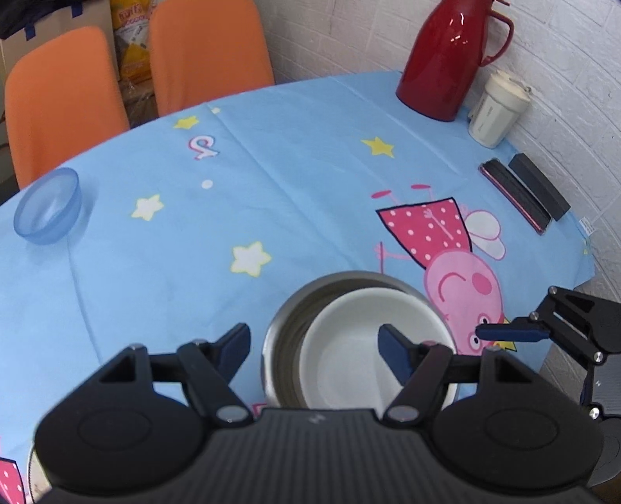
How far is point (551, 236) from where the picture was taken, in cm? approx. 37.0 centimetres
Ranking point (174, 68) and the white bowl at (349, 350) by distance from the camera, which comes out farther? point (174, 68)
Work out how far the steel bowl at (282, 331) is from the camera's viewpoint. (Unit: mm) approx. 190 millimetres
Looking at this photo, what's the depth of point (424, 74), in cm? approx. 44.2 centimetres
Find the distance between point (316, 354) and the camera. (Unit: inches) approx. 7.9 inches
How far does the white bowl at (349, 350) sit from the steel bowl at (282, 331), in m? approx. 0.059 metres
